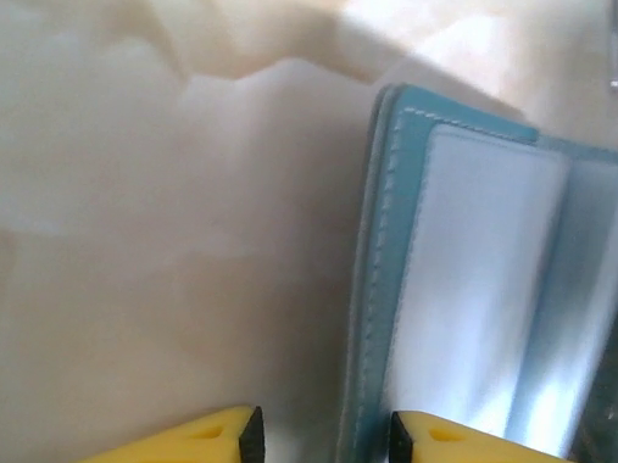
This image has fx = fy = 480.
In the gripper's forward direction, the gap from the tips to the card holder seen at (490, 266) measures 28 millimetres.
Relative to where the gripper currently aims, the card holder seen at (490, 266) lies 37 millimetres to the right and 23 millimetres up.
